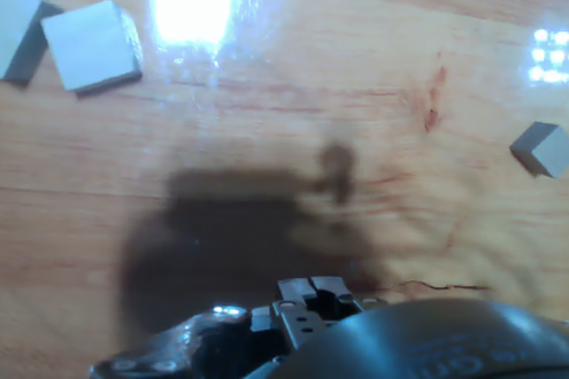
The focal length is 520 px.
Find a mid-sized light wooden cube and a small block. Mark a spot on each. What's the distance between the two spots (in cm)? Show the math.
Mid-sized light wooden cube: at (91, 33), depth ~ 35.1 cm
Small block: at (546, 149), depth ~ 39.7 cm
Difference in the image plane ~ 34.3 cm
Depth difference = 39.7 - 35.1 = 4.6 cm
Total distance = sqrt(difference in the image plane**2 + depth difference**2) = sqrt(34.3**2 + 4.6**2) = 34.6 cm
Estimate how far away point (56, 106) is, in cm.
40.6
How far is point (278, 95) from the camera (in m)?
0.411
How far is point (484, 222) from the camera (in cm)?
43.6
